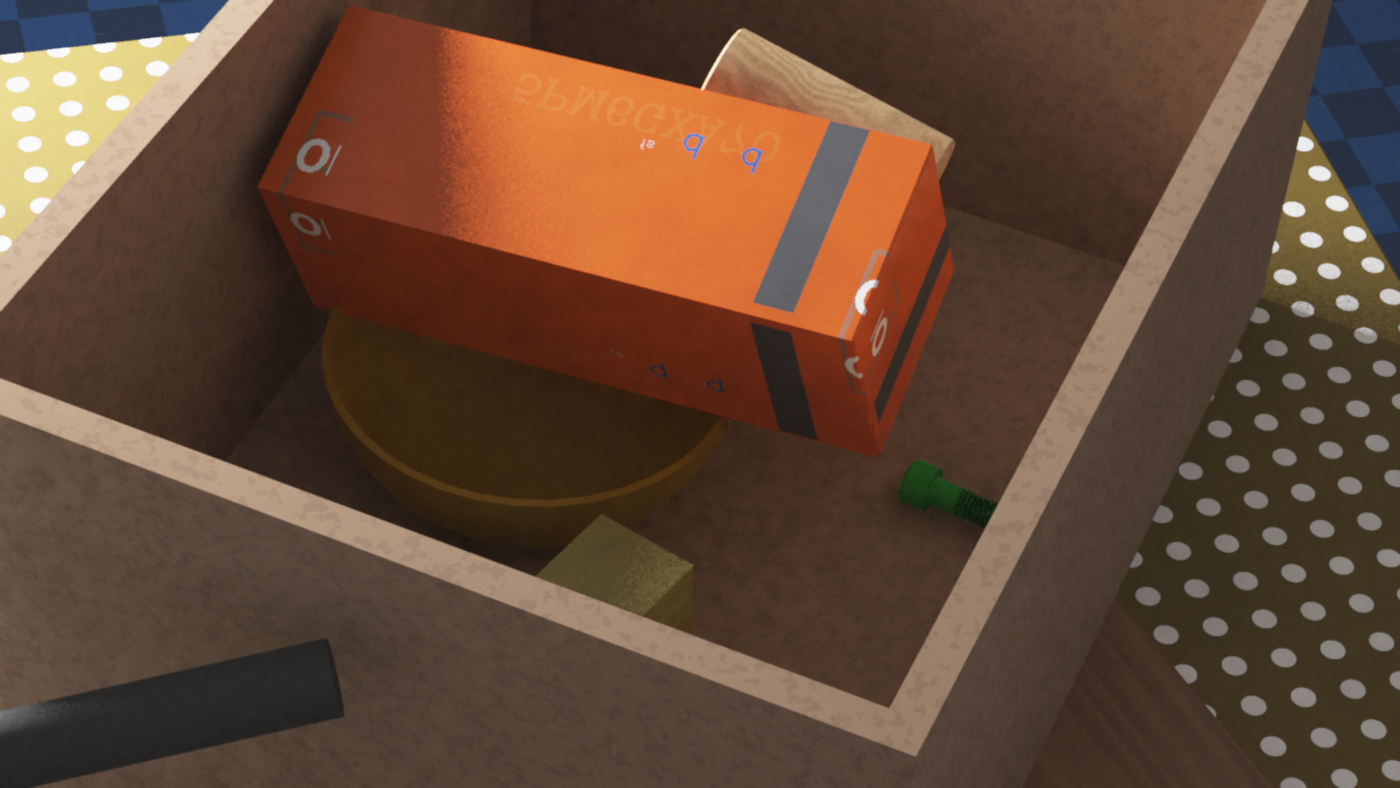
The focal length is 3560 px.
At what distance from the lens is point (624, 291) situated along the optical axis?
1078 millimetres

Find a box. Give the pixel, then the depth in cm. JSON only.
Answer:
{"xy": [614, 227], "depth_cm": 108.2}

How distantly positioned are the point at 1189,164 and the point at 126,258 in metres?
0.320

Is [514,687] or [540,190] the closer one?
[514,687]

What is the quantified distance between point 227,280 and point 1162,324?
29.9 centimetres

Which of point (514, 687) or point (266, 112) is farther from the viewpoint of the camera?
point (266, 112)

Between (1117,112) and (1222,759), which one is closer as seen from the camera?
(1222,759)

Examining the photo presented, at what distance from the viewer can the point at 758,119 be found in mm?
1094

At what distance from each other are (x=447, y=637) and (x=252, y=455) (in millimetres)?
263

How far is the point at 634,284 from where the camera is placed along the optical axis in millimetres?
1071

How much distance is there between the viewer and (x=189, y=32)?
255.4cm

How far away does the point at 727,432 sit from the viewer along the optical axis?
1.213 meters

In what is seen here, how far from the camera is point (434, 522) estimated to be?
1.142 metres

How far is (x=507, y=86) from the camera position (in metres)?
1.114

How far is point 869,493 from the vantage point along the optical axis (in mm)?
1197

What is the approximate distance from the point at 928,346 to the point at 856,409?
0.546 ft

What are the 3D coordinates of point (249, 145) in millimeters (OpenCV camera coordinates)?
(-142, -78, 1118)

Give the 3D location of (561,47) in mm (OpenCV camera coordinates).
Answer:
(-52, -130, 1332)
